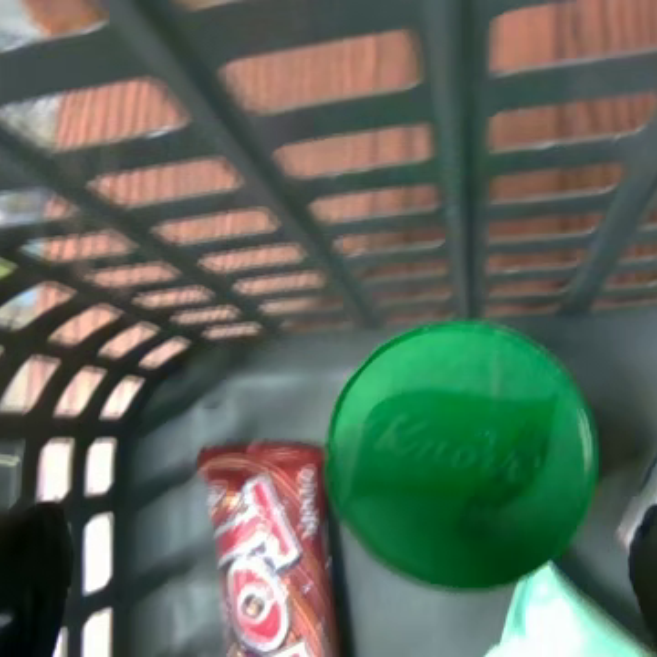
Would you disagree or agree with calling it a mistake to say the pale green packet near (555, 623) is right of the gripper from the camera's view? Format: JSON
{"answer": "disagree"}
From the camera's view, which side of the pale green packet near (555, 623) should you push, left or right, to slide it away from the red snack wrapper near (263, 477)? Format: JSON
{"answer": "left"}
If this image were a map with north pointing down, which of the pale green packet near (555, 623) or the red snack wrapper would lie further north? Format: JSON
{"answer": "the pale green packet"}
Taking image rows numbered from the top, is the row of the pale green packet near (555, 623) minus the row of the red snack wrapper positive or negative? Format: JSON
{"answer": "positive"}
